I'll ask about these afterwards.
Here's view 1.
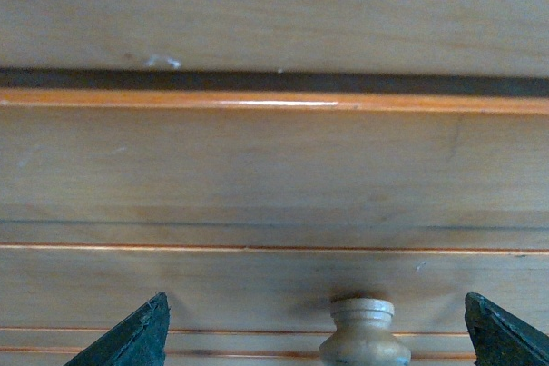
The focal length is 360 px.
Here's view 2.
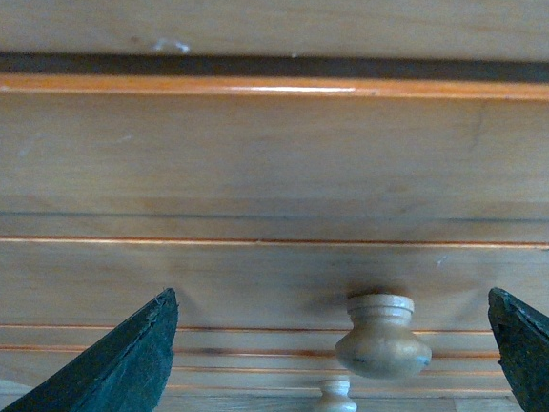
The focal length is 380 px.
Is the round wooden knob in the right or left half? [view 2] Right.
